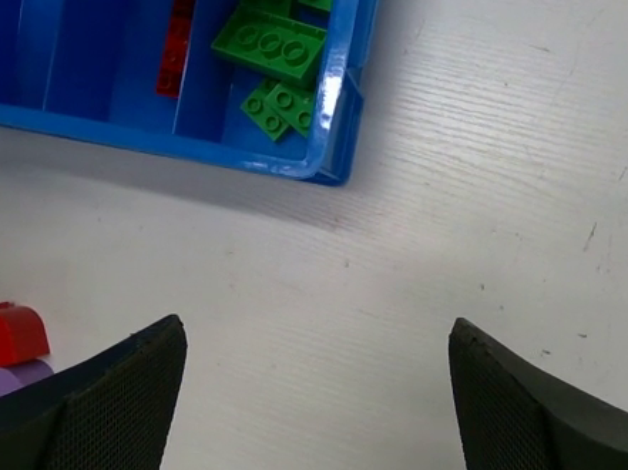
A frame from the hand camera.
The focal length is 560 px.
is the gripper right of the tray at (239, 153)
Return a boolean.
True
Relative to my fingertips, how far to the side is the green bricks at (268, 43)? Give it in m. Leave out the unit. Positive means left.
+0.035
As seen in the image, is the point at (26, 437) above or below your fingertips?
Below
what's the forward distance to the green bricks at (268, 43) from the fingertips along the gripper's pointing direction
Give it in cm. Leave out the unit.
21.1
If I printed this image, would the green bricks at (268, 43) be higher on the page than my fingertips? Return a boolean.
True
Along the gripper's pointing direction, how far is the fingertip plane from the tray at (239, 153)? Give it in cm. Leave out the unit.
12.9
